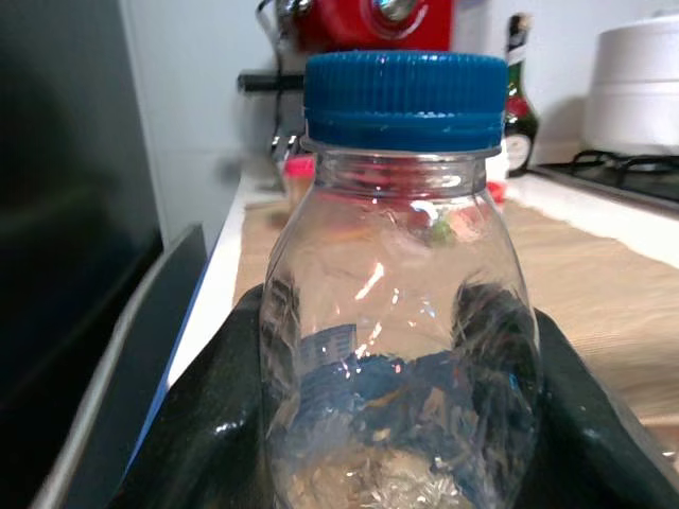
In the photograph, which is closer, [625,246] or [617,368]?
[617,368]

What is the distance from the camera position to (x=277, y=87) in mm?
593

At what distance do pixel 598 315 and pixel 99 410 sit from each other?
0.31 m

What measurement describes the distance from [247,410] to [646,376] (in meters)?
0.27

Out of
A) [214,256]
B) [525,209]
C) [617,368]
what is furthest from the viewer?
[525,209]

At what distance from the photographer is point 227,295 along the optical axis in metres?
0.29

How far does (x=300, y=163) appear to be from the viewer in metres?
0.40

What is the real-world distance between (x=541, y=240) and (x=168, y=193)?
594mm

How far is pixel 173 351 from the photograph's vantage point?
0.777 feet

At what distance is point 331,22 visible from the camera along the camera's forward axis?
1.664 ft

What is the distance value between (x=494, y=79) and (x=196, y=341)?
0.21 meters

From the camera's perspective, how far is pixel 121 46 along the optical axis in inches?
23.99

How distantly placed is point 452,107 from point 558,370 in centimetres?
4.5

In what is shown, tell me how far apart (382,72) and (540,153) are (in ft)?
2.59

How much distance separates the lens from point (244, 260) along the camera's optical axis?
1.147ft

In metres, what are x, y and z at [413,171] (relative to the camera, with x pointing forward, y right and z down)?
(0.069, 0.012, -0.014)

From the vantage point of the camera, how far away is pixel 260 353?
7.3cm

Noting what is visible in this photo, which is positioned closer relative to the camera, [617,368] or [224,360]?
[224,360]

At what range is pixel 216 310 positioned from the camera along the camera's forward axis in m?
0.27

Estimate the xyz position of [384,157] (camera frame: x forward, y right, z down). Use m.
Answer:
(0.067, 0.007, -0.016)

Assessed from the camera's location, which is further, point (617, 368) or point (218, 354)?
point (617, 368)

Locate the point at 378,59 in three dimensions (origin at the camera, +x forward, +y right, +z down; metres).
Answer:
(0.061, 0.005, -0.028)

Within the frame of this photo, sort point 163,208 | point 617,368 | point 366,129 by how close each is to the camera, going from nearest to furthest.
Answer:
point 366,129 < point 617,368 < point 163,208
